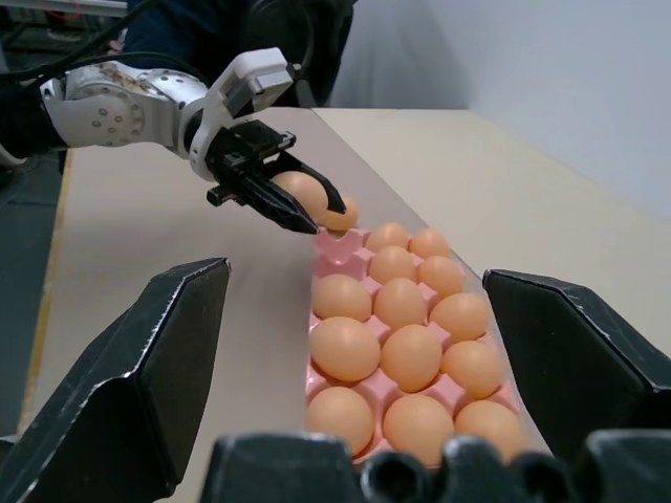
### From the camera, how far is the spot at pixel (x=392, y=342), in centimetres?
It's roughly 28.2 cm from the lens.

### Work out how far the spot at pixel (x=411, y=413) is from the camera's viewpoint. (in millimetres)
239 mm or so.

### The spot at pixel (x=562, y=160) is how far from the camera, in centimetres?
Roughly 71.8 cm.

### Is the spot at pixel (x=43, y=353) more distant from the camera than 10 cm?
yes

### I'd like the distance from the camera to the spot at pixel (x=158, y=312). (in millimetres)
The camera is 67 mm from the spot at pixel (x=158, y=312).

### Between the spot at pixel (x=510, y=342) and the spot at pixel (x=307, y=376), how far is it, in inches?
roughly 7.4 in

